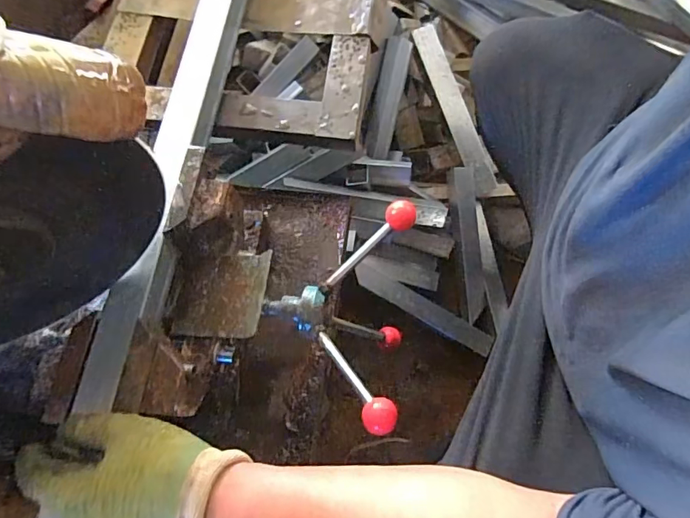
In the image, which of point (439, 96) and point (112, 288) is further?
point (439, 96)

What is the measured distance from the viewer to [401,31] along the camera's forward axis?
0.971 metres

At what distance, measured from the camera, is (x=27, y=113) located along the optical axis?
0.285m

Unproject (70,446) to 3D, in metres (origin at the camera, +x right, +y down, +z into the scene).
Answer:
(-0.203, 0.140, 0.381)

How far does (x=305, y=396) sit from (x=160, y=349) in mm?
214

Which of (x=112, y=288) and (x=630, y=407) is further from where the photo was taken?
(x=112, y=288)

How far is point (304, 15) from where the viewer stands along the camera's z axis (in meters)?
0.656

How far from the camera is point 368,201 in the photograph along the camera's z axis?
84.3 centimetres

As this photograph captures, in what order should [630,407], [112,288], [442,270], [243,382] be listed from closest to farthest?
[630,407] → [112,288] → [243,382] → [442,270]

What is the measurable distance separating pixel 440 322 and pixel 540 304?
0.406m

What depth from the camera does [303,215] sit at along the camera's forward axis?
2.280 ft

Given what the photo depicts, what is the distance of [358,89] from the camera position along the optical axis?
59.7 cm

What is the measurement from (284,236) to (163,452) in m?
0.376

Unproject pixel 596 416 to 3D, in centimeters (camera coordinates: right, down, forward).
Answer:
(20.8, 12.9, 37.2)

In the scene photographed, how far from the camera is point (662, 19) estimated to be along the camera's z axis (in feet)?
3.200

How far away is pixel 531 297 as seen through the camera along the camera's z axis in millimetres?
480

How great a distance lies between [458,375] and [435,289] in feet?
0.539

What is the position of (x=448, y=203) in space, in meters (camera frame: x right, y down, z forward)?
(0.216, -0.114, 0.945)

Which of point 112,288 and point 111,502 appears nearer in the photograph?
point 111,502

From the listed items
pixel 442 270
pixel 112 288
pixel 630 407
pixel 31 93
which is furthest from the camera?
pixel 442 270

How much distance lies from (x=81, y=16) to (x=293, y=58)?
0.550 metres

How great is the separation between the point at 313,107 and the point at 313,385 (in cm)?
35.8

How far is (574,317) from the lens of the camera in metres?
0.417
